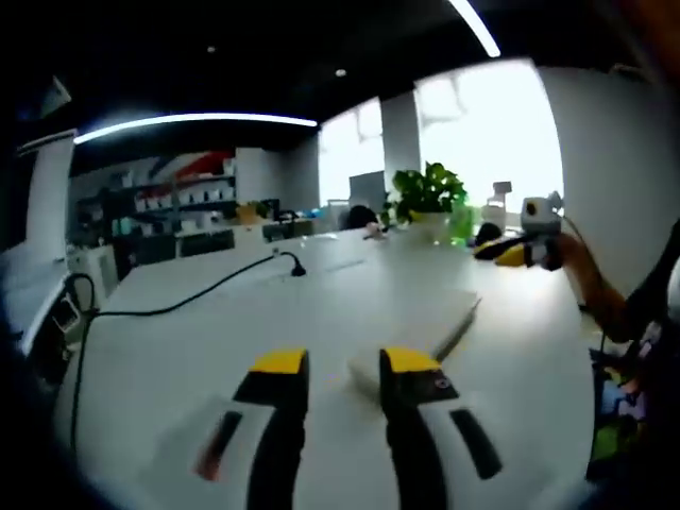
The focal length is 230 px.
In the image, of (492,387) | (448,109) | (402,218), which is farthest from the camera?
(448,109)

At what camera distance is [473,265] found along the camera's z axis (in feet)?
1.815

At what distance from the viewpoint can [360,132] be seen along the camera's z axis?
130.03 inches

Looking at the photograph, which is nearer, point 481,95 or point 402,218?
point 402,218

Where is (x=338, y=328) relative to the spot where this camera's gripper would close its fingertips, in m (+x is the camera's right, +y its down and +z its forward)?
(-0.008, 0.055, 0.169)

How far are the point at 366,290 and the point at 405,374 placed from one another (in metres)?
0.341

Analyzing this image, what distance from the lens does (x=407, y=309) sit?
339mm

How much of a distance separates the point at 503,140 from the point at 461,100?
0.721 meters

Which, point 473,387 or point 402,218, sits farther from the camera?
point 402,218

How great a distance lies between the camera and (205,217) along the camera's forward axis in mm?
2486

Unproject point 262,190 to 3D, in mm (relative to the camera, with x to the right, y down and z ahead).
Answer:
(-1946, -1441, 4822)

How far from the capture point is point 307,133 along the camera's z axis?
4.361 meters

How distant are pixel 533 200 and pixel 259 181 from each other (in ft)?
17.394

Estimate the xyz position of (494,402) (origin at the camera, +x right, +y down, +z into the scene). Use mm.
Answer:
(133, 135, 131)

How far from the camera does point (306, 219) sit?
10.832 ft

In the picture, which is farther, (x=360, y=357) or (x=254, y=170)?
(x=254, y=170)

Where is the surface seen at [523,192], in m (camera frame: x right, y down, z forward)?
(1.837, -0.615, 1.696)

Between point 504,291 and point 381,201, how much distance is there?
2599mm

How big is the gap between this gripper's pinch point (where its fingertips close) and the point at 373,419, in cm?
9.1

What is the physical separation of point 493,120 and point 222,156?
5092 mm

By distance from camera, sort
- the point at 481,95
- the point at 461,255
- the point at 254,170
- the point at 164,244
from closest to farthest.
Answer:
the point at 461,255
the point at 481,95
the point at 164,244
the point at 254,170

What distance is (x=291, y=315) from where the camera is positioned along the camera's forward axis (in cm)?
33.6

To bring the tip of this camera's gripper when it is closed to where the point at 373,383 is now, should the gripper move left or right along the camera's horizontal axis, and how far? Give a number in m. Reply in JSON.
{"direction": "right", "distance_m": 0.026}

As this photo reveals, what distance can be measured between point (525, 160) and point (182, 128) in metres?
5.794

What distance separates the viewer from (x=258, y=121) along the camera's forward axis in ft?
13.099

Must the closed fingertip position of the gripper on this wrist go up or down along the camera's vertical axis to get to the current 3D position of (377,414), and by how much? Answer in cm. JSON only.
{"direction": "down", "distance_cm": 8.5}

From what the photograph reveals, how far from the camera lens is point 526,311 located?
26.8 centimetres
